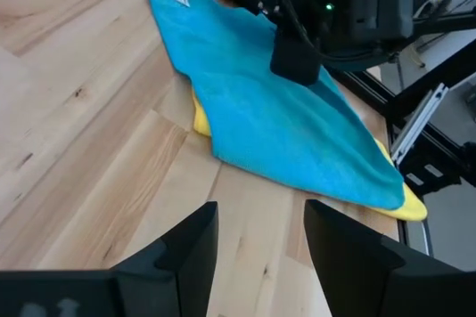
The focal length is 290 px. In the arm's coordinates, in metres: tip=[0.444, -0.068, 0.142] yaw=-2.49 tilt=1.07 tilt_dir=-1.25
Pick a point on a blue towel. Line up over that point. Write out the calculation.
Blue towel: pixel (284, 117)
Going straight down, the gripper lands at: (146, 287)
Offset right in the image ~ 0.129 m
Offset up in the image ~ 0.214 m
Image right, in the arm's axes = (cos(yaw), sin(yaw)) = (cos(-2.49), sin(-2.49)) = (-0.795, -0.606)
Image up, in the arm's axes = (-sin(yaw), cos(yaw)) = (0.606, -0.795)
Move = offset right * image right + offset up * image up = 0.129 * (-0.795, -0.606) + 0.214 * (0.606, -0.795) = (0.027, -0.248) m
New position = tip + move = (0.444, -0.068) + (0.027, -0.248) = (0.471, -0.316) m
Distance to move = sqrt(0.027**2 + (-0.248)**2) = 0.249 m
Lined up before moving (within 0.02 m)? 0.249 >= 0.02, so no
